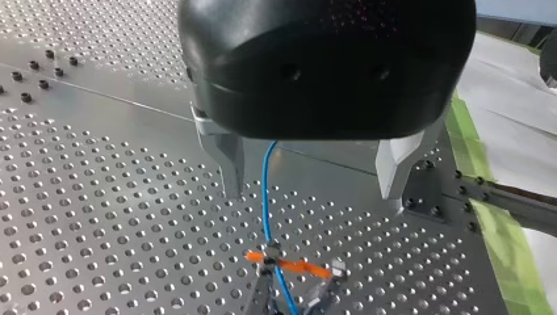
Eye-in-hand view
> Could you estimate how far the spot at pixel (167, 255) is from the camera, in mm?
330
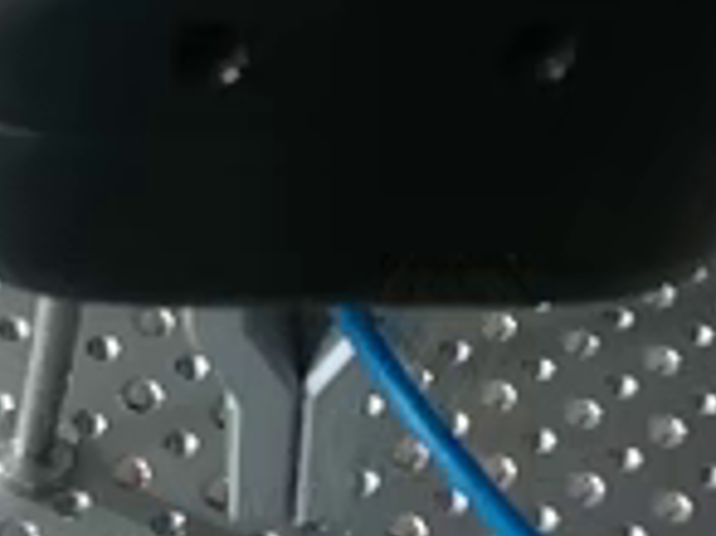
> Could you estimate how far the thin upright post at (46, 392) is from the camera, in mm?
272
